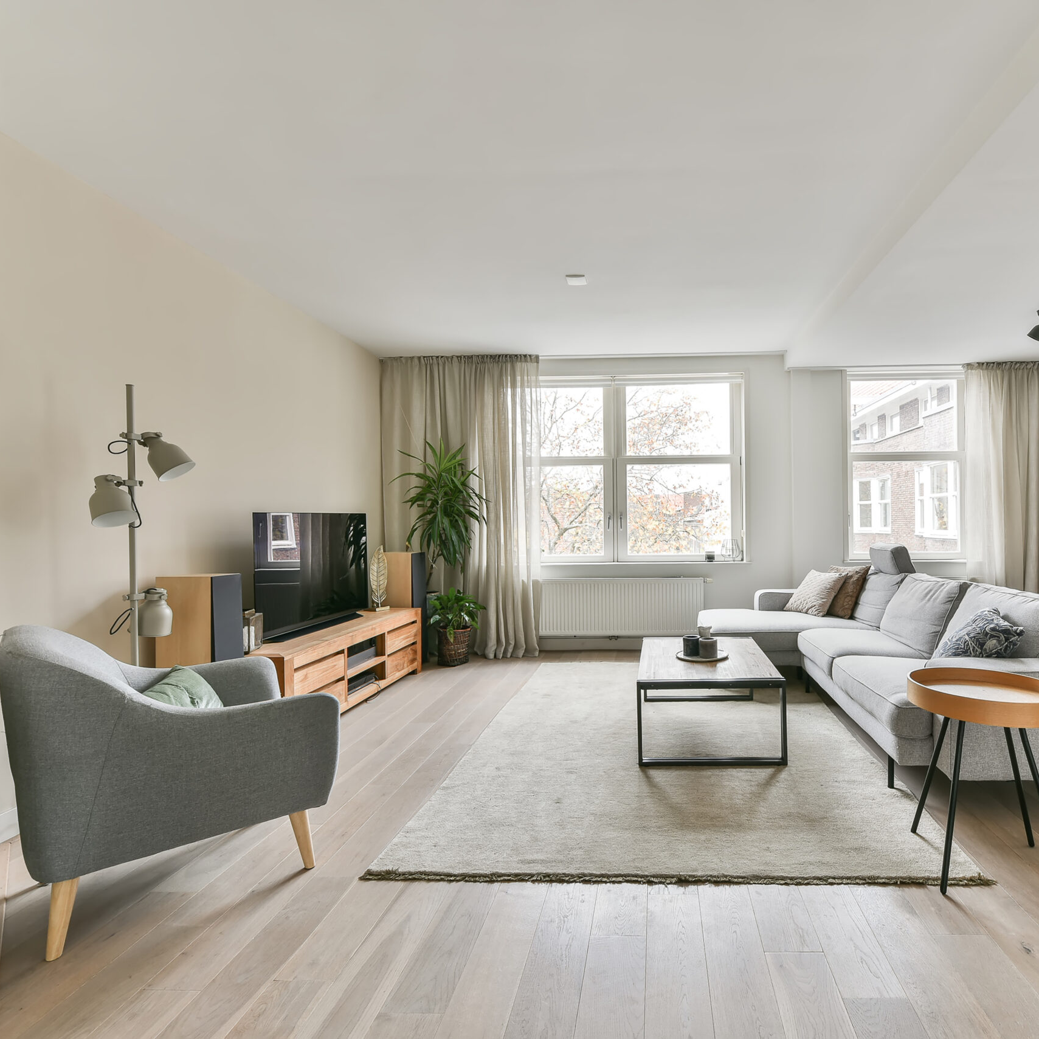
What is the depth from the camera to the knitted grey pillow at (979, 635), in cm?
308.2
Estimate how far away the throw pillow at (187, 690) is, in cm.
232.8
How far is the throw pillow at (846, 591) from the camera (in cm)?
510.2
